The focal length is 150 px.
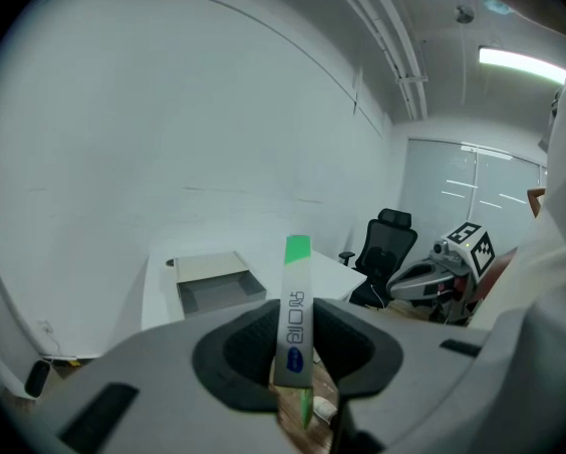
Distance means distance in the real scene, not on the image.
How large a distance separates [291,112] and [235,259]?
0.87 m

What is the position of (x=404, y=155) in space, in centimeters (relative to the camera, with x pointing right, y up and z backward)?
(182.6, 109.9, -175.3)

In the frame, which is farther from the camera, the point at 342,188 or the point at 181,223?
the point at 342,188

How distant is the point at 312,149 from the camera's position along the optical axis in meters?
0.96

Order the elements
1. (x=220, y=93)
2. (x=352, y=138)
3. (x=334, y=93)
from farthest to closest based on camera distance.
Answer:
(x=352, y=138) → (x=334, y=93) → (x=220, y=93)

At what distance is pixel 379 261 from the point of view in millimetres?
1289

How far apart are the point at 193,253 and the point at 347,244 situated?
5.161 ft

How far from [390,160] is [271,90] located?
2178 mm

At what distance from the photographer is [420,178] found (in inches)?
63.68

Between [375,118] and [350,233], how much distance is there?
4.849 feet

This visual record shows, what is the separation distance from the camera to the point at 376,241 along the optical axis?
1.36 meters

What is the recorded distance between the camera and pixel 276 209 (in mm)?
921

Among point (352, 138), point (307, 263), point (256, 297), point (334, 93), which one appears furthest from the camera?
point (352, 138)

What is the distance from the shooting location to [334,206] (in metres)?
1.29

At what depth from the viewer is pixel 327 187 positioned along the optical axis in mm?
1164

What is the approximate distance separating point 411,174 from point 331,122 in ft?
5.48

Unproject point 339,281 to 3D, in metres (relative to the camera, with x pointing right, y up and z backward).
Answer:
(0.244, -0.239, -0.608)

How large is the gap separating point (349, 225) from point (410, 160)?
1.53m

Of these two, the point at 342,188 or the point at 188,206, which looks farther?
the point at 342,188

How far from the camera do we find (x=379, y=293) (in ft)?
3.32

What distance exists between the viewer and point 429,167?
151.3 cm

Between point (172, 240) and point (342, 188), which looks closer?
point (172, 240)

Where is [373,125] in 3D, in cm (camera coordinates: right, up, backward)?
(105.8, 122.0, -141.1)
